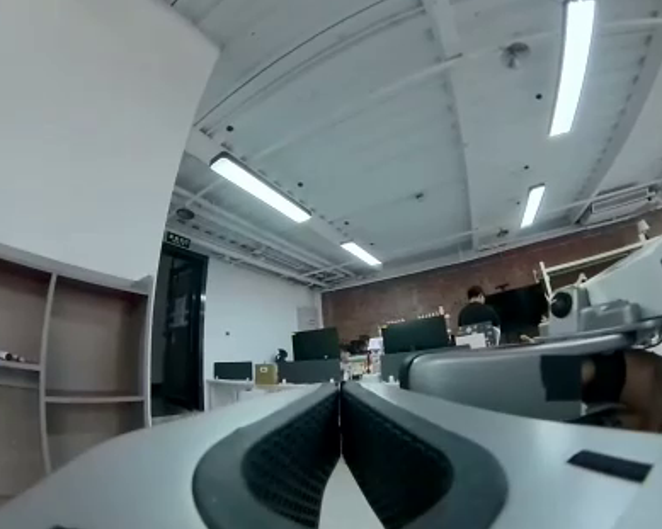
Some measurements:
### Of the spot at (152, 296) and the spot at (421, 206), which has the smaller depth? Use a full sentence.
Weighing the spot at (152, 296) against the spot at (421, 206) for camera distance, the nearer is the spot at (152, 296).

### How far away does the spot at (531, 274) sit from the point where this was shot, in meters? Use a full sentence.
From the lens, the spot at (531, 274) is about 3.73m away.

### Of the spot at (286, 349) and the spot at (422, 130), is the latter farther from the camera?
Nope

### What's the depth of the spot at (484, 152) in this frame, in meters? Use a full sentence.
The spot at (484, 152) has a depth from the camera of 2.39m.

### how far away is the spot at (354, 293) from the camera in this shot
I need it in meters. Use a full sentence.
Relative to the camera, the spot at (354, 293) sits at a depth of 4.79m.

